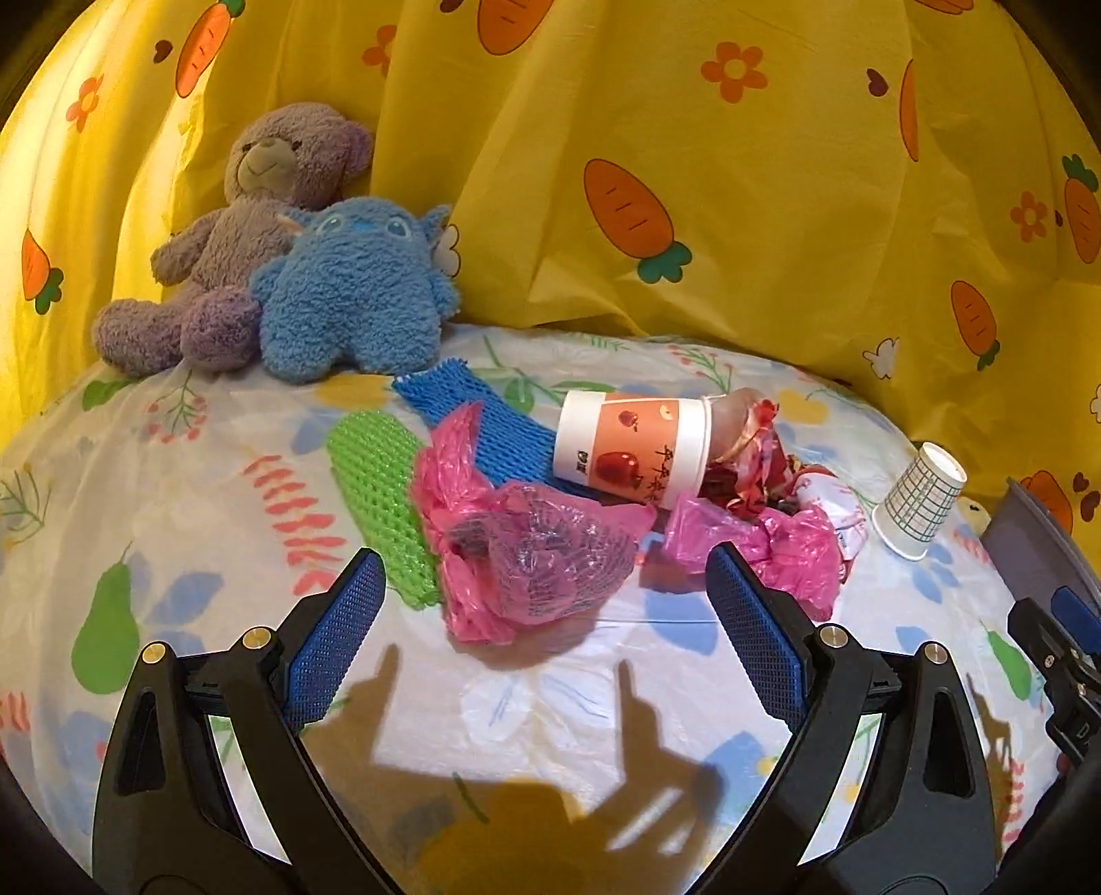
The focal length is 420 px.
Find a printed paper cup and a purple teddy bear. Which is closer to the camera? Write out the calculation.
Printed paper cup: pixel (640, 449), depth ≈ 20.5 cm
Purple teddy bear: pixel (292, 160), depth ≈ 32.4 cm
Comparison: 20.5 < 32.4
Closer to the camera: printed paper cup
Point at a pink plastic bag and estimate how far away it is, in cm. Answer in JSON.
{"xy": [525, 551], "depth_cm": 12.5}
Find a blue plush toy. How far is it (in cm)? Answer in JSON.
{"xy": [357, 290], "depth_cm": 31.0}
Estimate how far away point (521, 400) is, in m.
0.333
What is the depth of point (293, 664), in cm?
6.2
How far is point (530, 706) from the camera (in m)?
0.143
